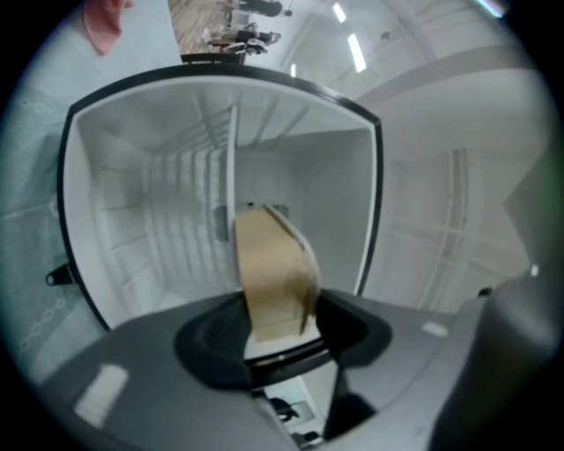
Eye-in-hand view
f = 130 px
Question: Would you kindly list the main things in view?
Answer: Gripper, tan block-like object, white bin with dark rim, pink cloth, ceiling lights

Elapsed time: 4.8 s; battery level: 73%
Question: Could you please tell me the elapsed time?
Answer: 4.8 s

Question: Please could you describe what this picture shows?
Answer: A wide-angle view shows a dark gripper at a tan block-like object over a white, divided bin with a dark rim, with a pink cloth and a bright room beyond.

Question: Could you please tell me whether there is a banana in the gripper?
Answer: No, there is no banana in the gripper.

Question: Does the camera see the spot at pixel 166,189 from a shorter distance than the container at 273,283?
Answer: no

